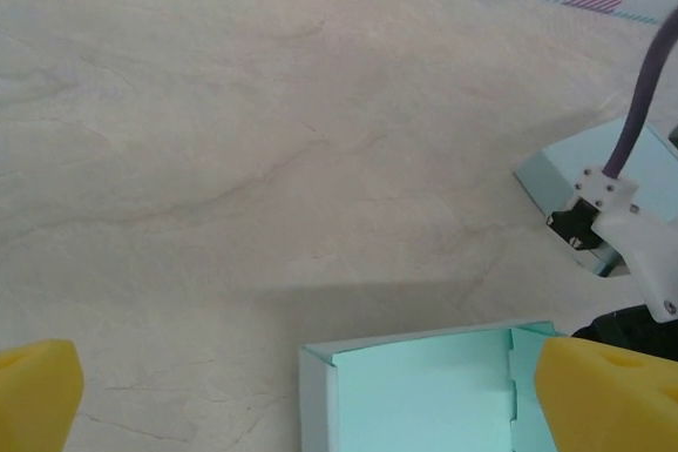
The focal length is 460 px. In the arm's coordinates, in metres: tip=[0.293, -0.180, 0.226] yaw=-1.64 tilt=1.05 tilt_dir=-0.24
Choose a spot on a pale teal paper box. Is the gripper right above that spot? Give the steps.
Pale teal paper box: at (434, 399)
Spot straight below the gripper: (199, 440)
Gap right in the image ≈ 0.139 m
Gap up in the image ≈ 0.024 m
Image right, in the arm's axes = (cos(yaw), sin(yaw)) = (cos(-1.64), sin(-1.64)) = (-0.069, -0.998)
Image up, in the arm's axes = (-sin(yaw), cos(yaw)) = (0.998, -0.069)
Move = gap right × image right + gap up × image up = 0.139 × (-0.069, -0.998) + 0.024 × (0.998, -0.069) = (0.014, -0.140) m
New position = tip + move = (0.293, -0.180) + (0.014, -0.140) = (0.307, -0.320) m
Length of the move = √(0.014² + (-0.140)²) = 0.141 m
Lined up (within 0.02 m)? 0.141 ≥ 0.02, so no
